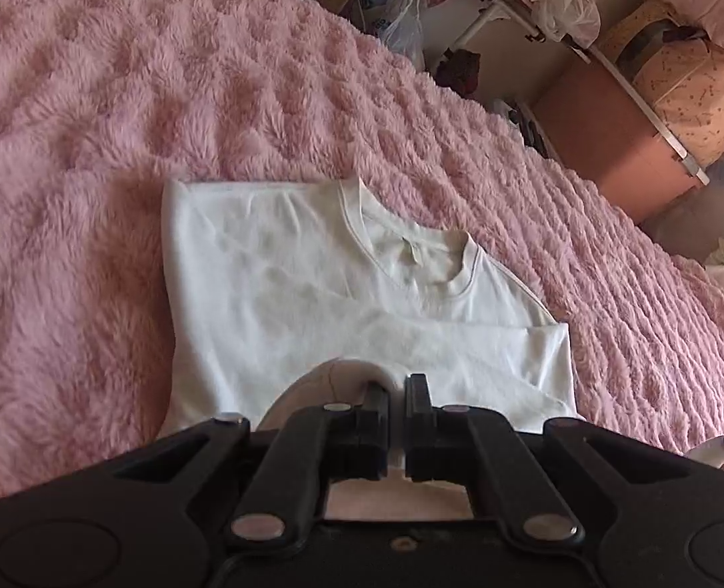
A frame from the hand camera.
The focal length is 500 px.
Input: The small white T-shirt seen at [326, 297] is how far from the camera?
Output: 41.5 cm
Input: Is point [107, 568] farther from the camera than point [667, 237]?
Output: no
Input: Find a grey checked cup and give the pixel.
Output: I don't see any grey checked cup in this image.
Input: Distance of point [503, 487] from the lens?
Output: 7.1 cm
Input: Is the separation between the fluffy pink blanket seen at [26, 130] and the camera under 20 cm?
Output: no
Input: Can you see a pink storage box?
Output: yes
